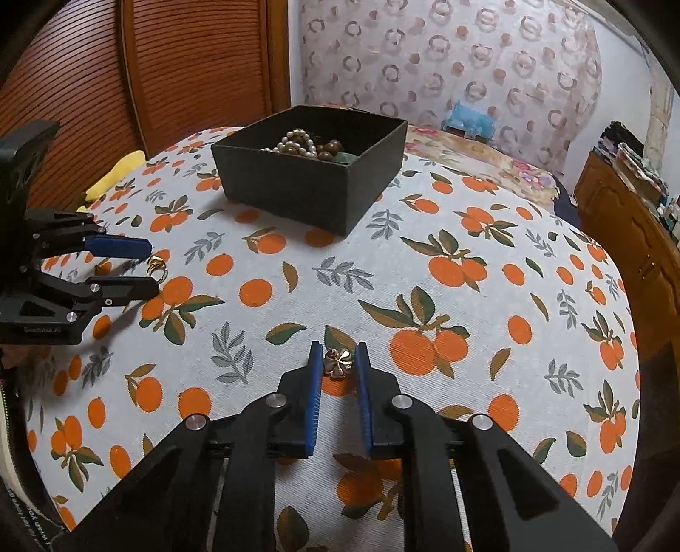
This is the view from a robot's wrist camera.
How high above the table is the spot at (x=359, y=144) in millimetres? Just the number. 22
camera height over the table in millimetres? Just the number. 127
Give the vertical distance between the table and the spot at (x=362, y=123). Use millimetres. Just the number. 45
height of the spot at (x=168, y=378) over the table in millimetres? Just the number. 0
